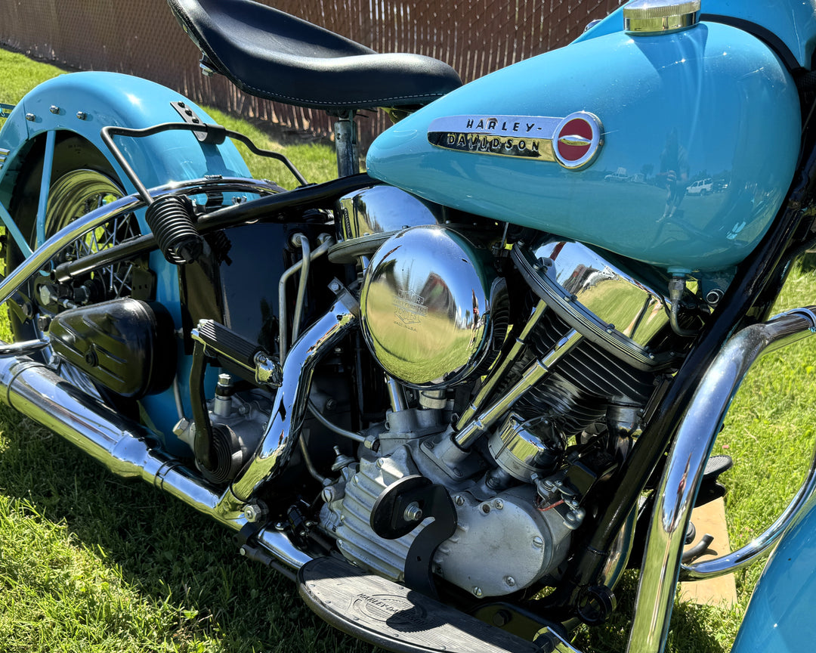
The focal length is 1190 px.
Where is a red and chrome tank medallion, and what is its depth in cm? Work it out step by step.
Pixel: (522, 137)
Opposite edges: (428, 132), (602, 140)
Size in the image = sqrt((602 - 428)**2 + (140 - 132)**2) = 174 px
Real size ~ 19.7 cm
Depth = focal length * real size / size in the image = 1190 * 19.7 / 174 = 134.7 cm
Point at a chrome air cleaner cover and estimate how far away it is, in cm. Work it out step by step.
Pixel: (430, 307)
Opposite edges: (427, 387), (431, 227)
Size in the image = sqrt((431 - 427)**2 + (387 - 227)**2) = 160 px
Real size ~ 19.3 cm
Depth = focal length * real size / size in the image = 1190 * 19.3 / 160 = 143.5 cm
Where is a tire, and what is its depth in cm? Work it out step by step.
Pixel: (63, 207)
Opposite edges: (63, 136), (78, 386)
Size in the image = sqrt((78 - 63)**2 + (386 - 136)**2) = 250 px
Real size ~ 44.4 cm
Depth = focal length * real size / size in the image = 1190 * 44.4 / 250 = 211.3 cm
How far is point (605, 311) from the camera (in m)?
1.353
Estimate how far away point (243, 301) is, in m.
1.756
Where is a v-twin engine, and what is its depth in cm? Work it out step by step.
Pixel: (489, 394)
Opposite edges: (450, 580), (526, 244)
Size in the image = sqrt((526 - 450)**2 + (580 - 244)**2) = 344 px
Real size ~ 42.2 cm
Depth = focal length * real size / size in the image = 1190 * 42.2 / 344 = 146.0 cm
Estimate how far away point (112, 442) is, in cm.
181.3
